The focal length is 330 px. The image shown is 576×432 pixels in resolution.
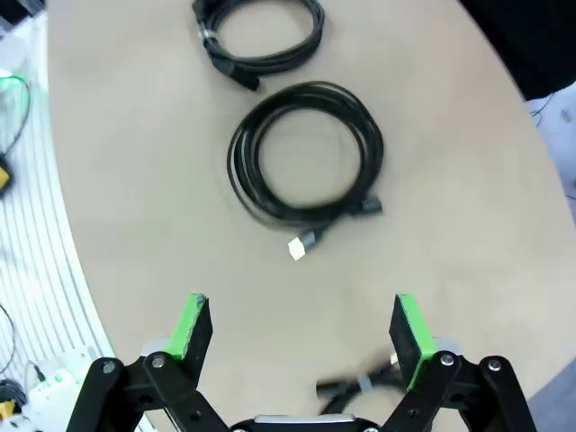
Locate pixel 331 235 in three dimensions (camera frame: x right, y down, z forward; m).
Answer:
(0.042, 0.012, 0.324)

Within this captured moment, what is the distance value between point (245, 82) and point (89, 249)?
26.2 cm

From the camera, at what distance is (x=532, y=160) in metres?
0.323

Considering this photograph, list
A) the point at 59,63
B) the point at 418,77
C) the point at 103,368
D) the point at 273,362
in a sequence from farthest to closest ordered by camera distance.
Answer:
the point at 59,63 → the point at 418,77 → the point at 273,362 → the point at 103,368

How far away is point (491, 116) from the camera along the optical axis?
1.080ft

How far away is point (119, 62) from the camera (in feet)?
1.162

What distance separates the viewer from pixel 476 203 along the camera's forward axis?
32.2 cm

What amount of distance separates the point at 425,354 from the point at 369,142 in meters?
0.260

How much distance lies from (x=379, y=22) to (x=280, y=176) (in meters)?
0.237

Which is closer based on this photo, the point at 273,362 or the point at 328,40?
the point at 273,362

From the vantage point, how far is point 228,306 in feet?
1.055

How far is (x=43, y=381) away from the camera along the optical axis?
0.414 m

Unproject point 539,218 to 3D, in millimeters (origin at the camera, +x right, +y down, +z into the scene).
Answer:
(307, -6, 317)

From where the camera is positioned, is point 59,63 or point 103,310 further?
point 59,63

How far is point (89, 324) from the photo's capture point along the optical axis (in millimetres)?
470

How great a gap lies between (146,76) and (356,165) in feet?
0.907

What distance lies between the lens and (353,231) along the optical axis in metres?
0.324

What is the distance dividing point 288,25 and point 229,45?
76 mm

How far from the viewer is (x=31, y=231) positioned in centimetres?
49.0

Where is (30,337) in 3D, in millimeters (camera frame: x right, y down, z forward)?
(-511, 226, 469)

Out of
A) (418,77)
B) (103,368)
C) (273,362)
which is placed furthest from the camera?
(418,77)

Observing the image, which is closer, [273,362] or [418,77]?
[273,362]

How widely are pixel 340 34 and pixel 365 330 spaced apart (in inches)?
13.30
